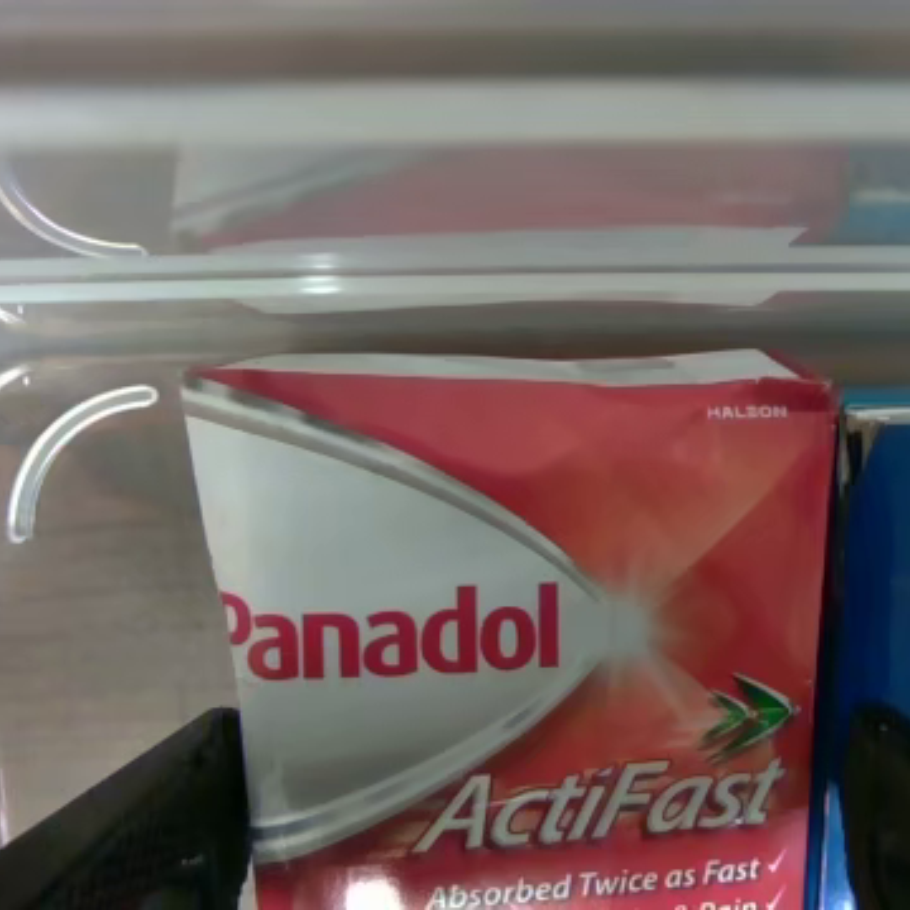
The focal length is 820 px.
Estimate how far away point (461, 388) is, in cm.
8.4
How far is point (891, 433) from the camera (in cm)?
9.0
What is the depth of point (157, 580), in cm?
12.5
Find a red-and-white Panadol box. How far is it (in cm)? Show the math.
Position in the image: (516, 532)
Edge pixels: (231, 630), (817, 630)
Apparent size = 817 − 231 = 586 px
Real size ≈ 6.2 cm
Depth = focal length × real size / apparent size = 820 × 6.2 / 586 = 8.7 cm
